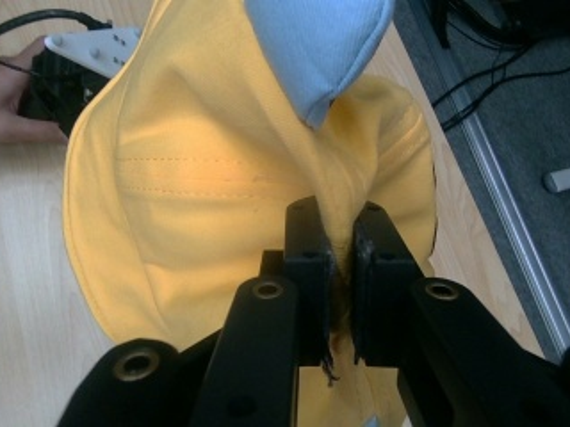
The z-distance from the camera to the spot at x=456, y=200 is 49.2 centimetres.
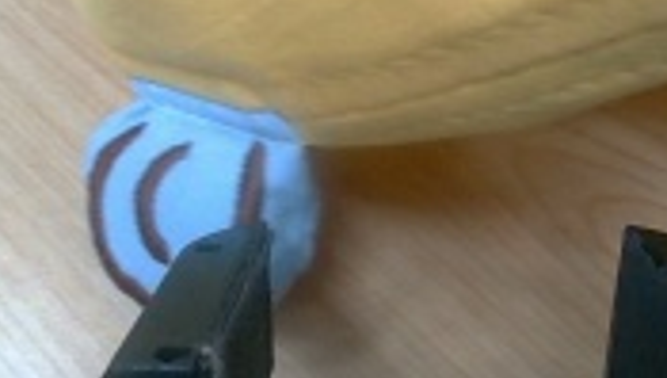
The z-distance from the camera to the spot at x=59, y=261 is 14.1 centimetres.
